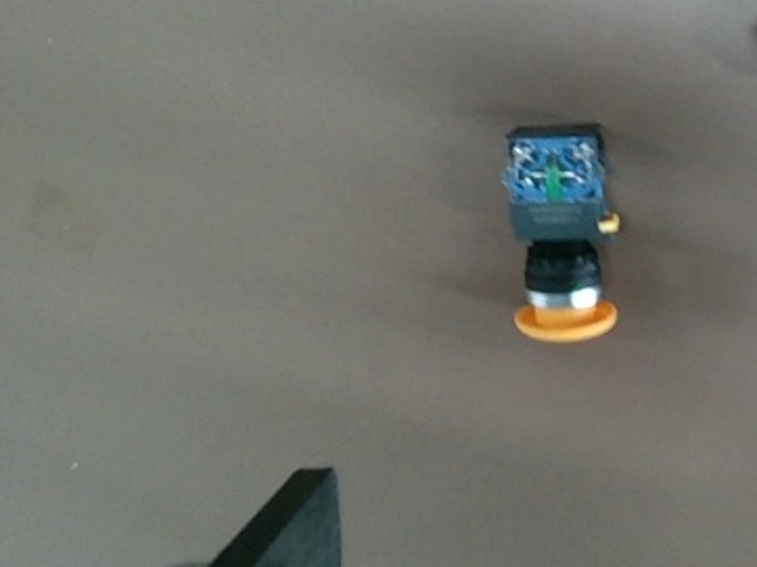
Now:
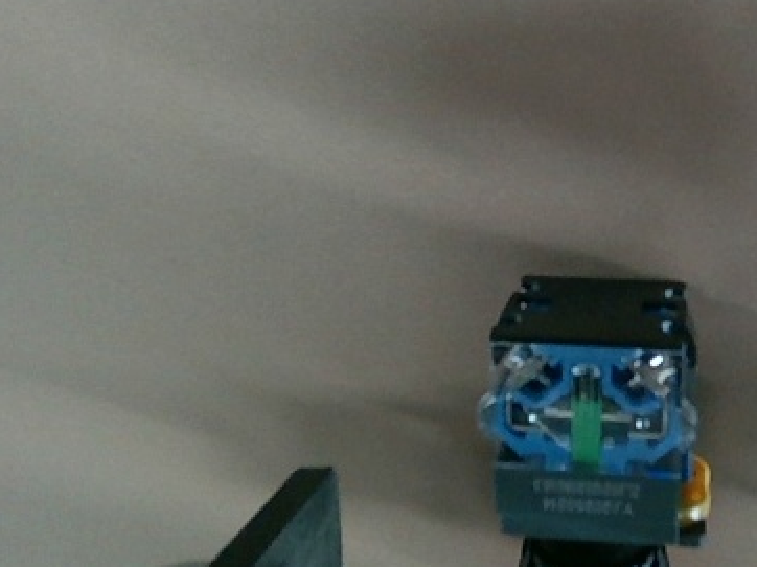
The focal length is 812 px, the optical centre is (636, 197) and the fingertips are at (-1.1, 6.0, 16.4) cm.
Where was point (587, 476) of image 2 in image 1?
[555, 203]
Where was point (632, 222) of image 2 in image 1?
[571, 98]
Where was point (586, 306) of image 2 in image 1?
[550, 129]
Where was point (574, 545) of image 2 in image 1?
[550, 243]
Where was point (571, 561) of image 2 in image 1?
[550, 253]
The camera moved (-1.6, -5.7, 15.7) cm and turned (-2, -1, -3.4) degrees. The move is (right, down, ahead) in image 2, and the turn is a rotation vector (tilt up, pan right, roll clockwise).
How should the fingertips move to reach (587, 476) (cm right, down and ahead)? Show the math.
In image 1: (555, 203)
Lens distortion: small
Corrected for the turn = (555, 203) rotated by (2, 1, 3.4) degrees = (570, 170)
Disparity in y = 170 − 476 = -306 px
Pixels from centre = 170 − 197 = -27 px
Depth = (focal length × move down − pixels from centre × move ahead) ÷ disparity = (812 × (-5.7) − (-27) × 15.7) ÷ (-306) = (-4628.4 − (-423.9)) ÷ (-306) = -4204.5 ÷ (-306) = 13.7 cm
Right of the camera = (x − centre x) × depth ÷ focal length = (587 − 636) × 13.7 ÷ 812 = -0.8 cm
Down from the camera = (y − centre y) × depth ÷ focal length = (476 − 197) × 13.7 ÷ 812 = 4.7 cm
From the fingertips = (right, down, depth) − fingertips = (-0.8, 4.7, 13.7) − (-1.1, 6.0, 16.4) = (0.3, -1.3, -2.7) cm
Between the fingers? maybe
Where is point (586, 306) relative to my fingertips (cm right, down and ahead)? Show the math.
In image 1: (550, 129)
Lens distortion: small
Corrected for the turn = (550, 129) rotated by (2, 1, 3.4) degrees = (569, 96)
Disparity in y = 96 − 306 = -210 px
Pixels from centre = 96 − 197 = -101 px
Depth = (focal length × move down − pixels from centre × move ahead) ÷ disparity = (812 × (-5.7) − (-101) × 15.7) ÷ (-210) = (-4628.4 − (-1585.7)) ÷ (-210) = -3042.7 ÷ (-210) = 14.5 cm
Right of the camera = (x − centre x) × depth ÷ focal length = (586 − 636) × 14.5 ÷ 812 = -0.9 cm
Down from the camera = (y − centre y) × depth ÷ focal length = (306 − 197) × 14.5 ÷ 812 = 1.9 cm
From the fingertips = (right, down, depth) − fingertips = (-0.9, 1.9, 14.5) − (-1.1, 6.0, 16.4) = (0.2, -4.1, -1.9) cm
Between the fingers? no
